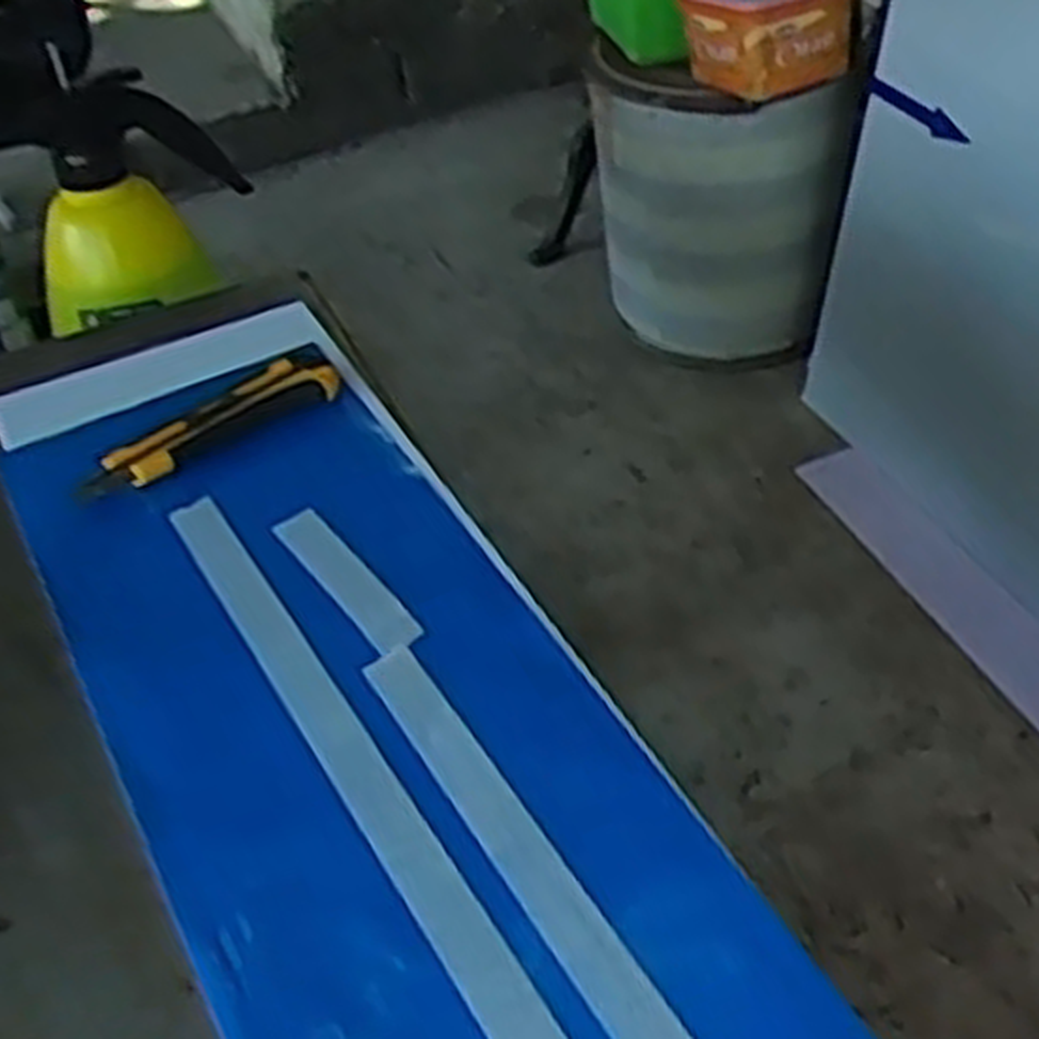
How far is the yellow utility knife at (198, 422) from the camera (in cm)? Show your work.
Opposite edges: (79, 488), (336, 367)
True span across the line of sight ≈ 16.7 cm
Span in pixels = sqrt((336 - 79)^2 + (488 - 367)^2) = 284 px
Focal length ≈ 1350 px
Depth = focal length * true span / span in pixels = 1350 * 16.7 / 284 = 79.4 cm
